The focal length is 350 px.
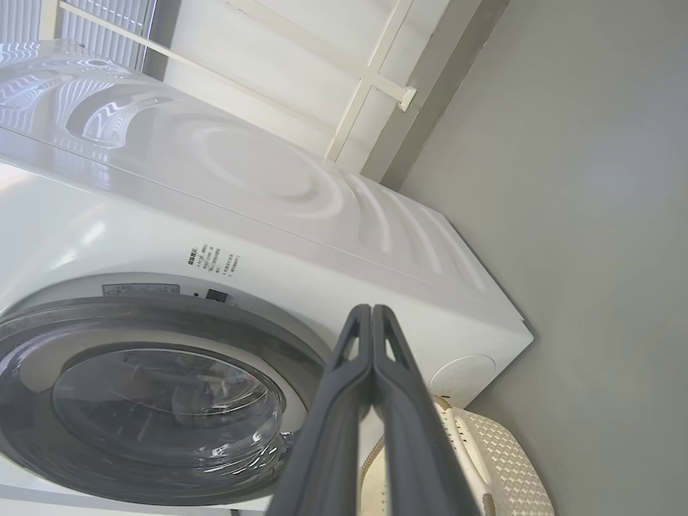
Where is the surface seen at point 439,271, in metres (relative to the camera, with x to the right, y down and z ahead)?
(0.139, 0.020, 0.495)

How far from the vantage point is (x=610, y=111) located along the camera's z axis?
0.505 meters

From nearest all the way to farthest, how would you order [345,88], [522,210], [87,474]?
[87,474] → [522,210] → [345,88]

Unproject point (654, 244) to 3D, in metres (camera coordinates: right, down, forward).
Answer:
(0.374, -0.017, 0.392)

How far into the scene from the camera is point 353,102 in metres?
1.058

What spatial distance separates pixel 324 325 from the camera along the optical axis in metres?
0.417

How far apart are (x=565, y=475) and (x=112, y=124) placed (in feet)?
2.222

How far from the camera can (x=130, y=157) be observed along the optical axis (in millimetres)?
368

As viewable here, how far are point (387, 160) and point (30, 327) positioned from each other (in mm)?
954

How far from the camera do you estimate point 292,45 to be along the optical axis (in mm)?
1001

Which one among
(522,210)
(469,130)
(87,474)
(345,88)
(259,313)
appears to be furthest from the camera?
(345,88)

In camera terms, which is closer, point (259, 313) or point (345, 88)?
point (259, 313)

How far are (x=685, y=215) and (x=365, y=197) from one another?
1.402ft

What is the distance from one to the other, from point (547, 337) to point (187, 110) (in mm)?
633

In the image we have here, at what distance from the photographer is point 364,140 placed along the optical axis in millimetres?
1183

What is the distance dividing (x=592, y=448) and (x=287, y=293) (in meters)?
0.399

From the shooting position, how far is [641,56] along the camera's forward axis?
479mm

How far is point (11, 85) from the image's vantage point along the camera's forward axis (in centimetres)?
37.0

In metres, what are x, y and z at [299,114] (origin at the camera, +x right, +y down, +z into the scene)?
(-0.136, -0.448, 1.098)

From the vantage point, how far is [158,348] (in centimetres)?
38.0

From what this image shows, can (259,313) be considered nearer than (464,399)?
Yes

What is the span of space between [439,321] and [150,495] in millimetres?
516

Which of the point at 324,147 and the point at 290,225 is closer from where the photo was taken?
the point at 290,225
